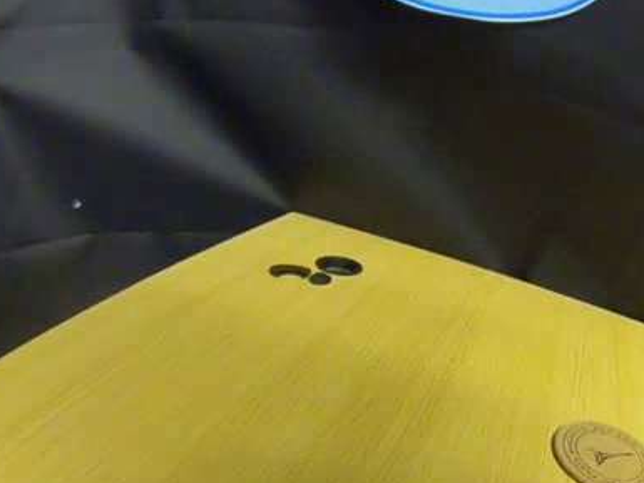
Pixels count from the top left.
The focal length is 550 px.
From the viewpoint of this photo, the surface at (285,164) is 0.717 m away.
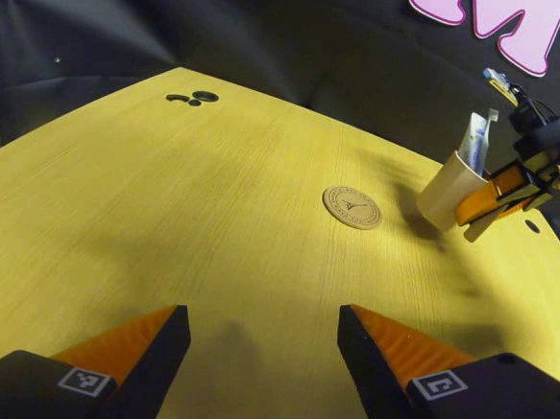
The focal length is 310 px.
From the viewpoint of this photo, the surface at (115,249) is 0.241 m away.
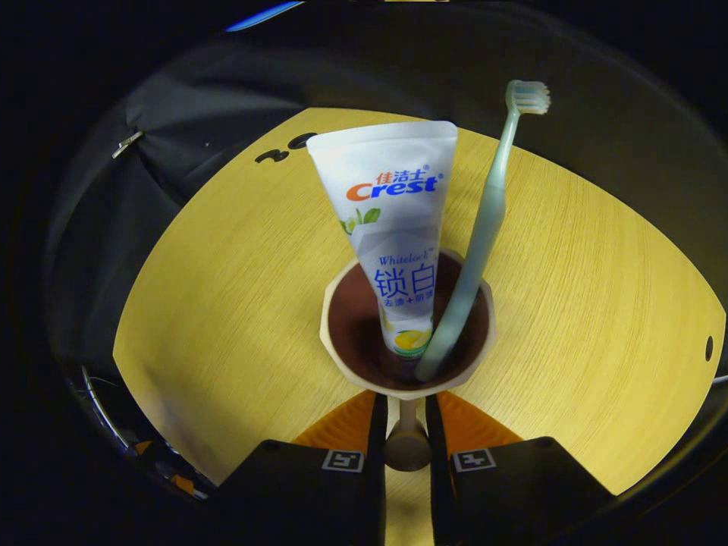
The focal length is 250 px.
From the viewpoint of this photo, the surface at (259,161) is 0.372 m away.
